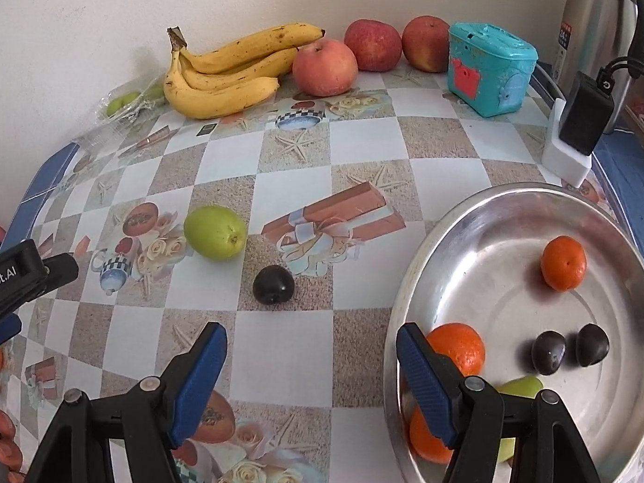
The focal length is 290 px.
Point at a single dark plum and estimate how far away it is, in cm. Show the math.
Location: (272, 285)
Edge pixels: (252, 288), (294, 281)
Size in pixels = √((294 − 252)² + (288 − 281)²) = 43 px
True size ≈ 2.7 cm
Depth = focal length × true size ÷ size in pixels = 290 × 2.7 ÷ 43 = 18.2 cm
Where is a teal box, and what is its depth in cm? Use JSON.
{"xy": [490, 68], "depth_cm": 18.1}
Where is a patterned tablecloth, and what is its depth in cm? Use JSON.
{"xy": [283, 342], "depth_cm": 17.3}
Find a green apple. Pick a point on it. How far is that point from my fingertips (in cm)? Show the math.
Where the fingertips would meet: pixel (311, 331), depth ≈ 12.9 cm
Green apple: pixel (214, 233), depth ≈ 18.5 cm
Ahead = object depth − fingertip depth = 18.5 − 12.9 = 5.6 cm
Right of the fingertips ≈ -6.5 cm
Down from the fingertips ≈ -4.9 cm
Total distance = √(ahead² + right² + down²) = √(5.6² + (-6.5)² + (-4.9)²) = 9.9 cm
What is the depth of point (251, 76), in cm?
29.5
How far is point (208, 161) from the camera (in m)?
0.268
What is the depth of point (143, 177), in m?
0.288
